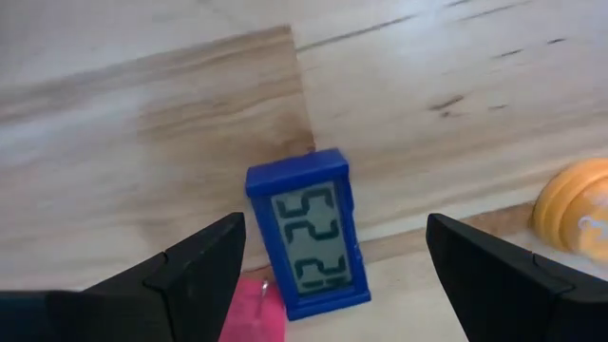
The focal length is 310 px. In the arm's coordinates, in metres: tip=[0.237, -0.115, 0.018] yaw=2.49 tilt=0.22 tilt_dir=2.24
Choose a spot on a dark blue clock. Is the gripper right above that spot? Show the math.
Dark blue clock: at (309, 237)
Spot straight below the gripper: (334, 227)
Gap right in the image ≈ -0.010 m
Gap up in the image ≈ -0.002 m
Image right, in the arm's axes = (cos(yaw), sin(yaw)) = (cos(2.49), sin(2.49)) = (-0.795, 0.606)
Image up, in the arm's axes = (-sin(yaw), cos(yaw)) = (-0.606, -0.795)
Move = gap right × image right + gap up × image up = -0.010 × (-0.795, 0.606) + (-0.002) × (-0.606, -0.795) = (0.009, -0.004) m
New position = tip + move = (0.237, -0.115) + (0.009, -0.004) = (0.246, -0.119) m
Distance to move = √(0.009² + (-0.004)²) = 0.010 m
Lined up (within 0.02 m)? 0.010 < 0.02, so yes
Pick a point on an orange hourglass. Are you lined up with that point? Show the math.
Orange hourglass: at (575, 205)
Spot straight below the gripper: (334, 227)
Gap right in the image ≈ 0.096 m
Gap up in the image ≈ 0.001 m
Image right, in the arm's axes = (cos(yaw), sin(yaw)) = (cos(2.49), sin(2.49)) = (-0.795, 0.606)
Image up, in the arm's axes = (-sin(yaw), cos(yaw)) = (-0.606, -0.795)
Move = gap right × image right + gap up × image up = 0.096 × (-0.795, 0.606) + 0.001 × (-0.606, -0.795) = (-0.077, 0.057) m
New position = tip + move = (0.237, -0.115) + (-0.077, 0.057) = (0.160, -0.058) m
Distance to move = √((-0.077)² + 0.057²) = 0.096 m
Lined up (within 0.02 m)? 0.096 ≥ 0.02, so no
